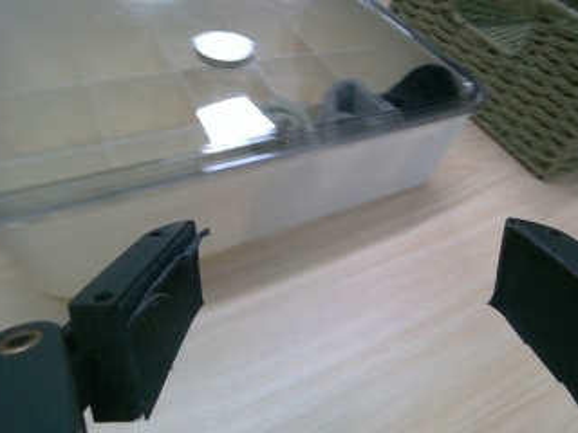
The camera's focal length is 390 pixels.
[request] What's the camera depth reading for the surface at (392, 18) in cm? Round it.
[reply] 31 cm
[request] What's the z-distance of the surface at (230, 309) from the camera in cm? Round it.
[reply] 22 cm
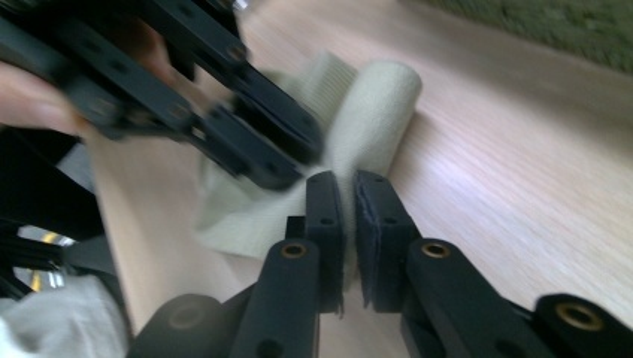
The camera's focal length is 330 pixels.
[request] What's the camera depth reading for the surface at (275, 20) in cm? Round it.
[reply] 19 cm
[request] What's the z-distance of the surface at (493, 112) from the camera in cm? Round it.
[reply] 11 cm
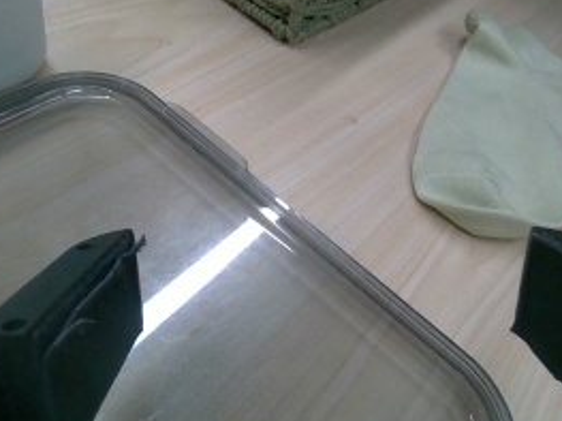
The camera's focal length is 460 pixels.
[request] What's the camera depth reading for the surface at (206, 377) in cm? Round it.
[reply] 13 cm
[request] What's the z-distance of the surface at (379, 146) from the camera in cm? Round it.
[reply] 21 cm
